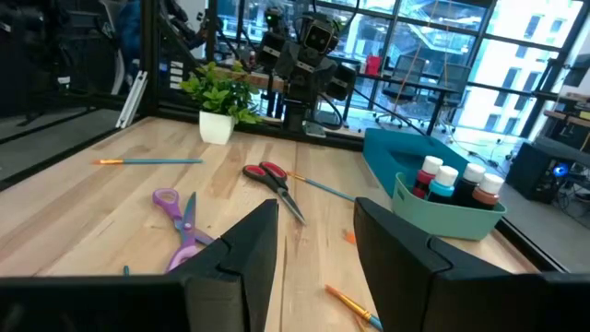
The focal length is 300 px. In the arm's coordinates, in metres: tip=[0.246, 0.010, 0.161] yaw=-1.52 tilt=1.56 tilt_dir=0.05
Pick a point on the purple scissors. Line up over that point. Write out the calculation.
Purple scissors: pixel (167, 197)
Spot straight below the gripper: below the picture
Offset right in the picture ~ -0.172 m
Offset up in the picture ~ 0.286 m
Picture right, in the arm's axes = (cos(yaw), sin(yaw)) = (cos(-1.52), sin(-1.52)) = (0.051, -0.999)
Picture up, in the arm's axes = (-sin(yaw), cos(yaw)) = (0.999, 0.051)
Move = offset right * picture right + offset up * picture up = -0.172 * (0.051, -0.999) + 0.286 * (0.999, 0.051) = (0.277, 0.186) m
Goal = tip + move = (0.246, 0.010) + (0.277, 0.186) = (0.523, 0.196) m
Length of the move = sqrt(0.277**2 + 0.186**2) = 0.334 m
Lined up before the move (within 0.02 m)? 0.334 >= 0.02, so no
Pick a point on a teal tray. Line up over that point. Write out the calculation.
Teal tray: pixel (443, 219)
Spot straight below the gripper: below the picture
Offset right in the picture ~ 0.229 m
Offset up in the picture ~ 0.282 m
Picture right, in the arm's axes = (cos(yaw), sin(yaw)) = (cos(-1.52), sin(-1.52)) = (0.051, -0.999)
Picture up, in the arm's axes = (-sin(yaw), cos(yaw)) = (0.999, 0.051)
Move = offset right * picture right + offset up * picture up = 0.229 * (0.051, -0.999) + 0.282 * (0.999, 0.051) = (0.293, -0.214) m
Goal = tip + move = (0.246, 0.010) + (0.293, -0.214) = (0.539, -0.204) m
Length of the move = sqrt(0.293**2 + (-0.214)**2) = 0.363 m
Lined up before the move (within 0.02 m)? 0.363 >= 0.02, so no
